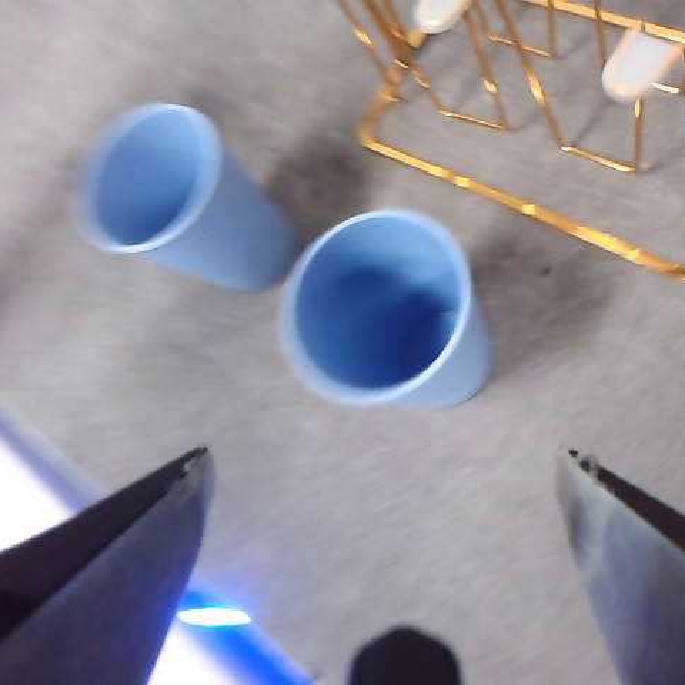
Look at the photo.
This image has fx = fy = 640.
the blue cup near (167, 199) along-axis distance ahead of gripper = 28.4 centimetres
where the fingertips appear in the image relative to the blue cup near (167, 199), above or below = below
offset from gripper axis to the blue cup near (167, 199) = left 13.6 centimetres, up 1.2 centimetres
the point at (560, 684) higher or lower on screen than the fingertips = lower
